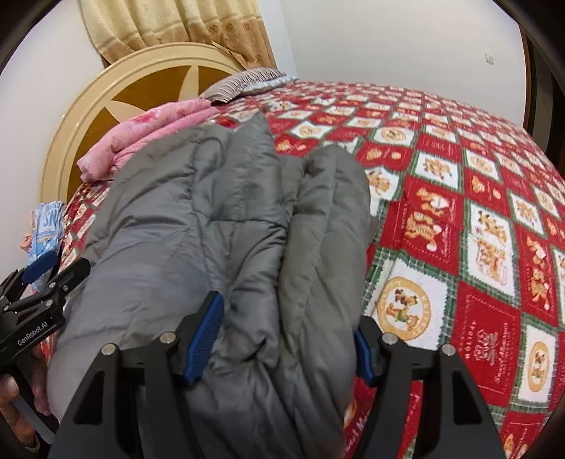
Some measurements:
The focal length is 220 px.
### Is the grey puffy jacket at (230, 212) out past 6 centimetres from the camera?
yes

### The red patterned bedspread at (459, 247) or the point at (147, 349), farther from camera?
The red patterned bedspread at (459, 247), by depth.

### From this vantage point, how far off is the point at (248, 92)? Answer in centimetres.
102.7 centimetres, roughly.

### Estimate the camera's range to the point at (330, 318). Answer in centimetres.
That's 8.6 centimetres.

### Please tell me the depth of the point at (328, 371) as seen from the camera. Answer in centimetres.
Estimated at 7.3 centimetres.

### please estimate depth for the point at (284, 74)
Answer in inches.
47.0 inches or so.

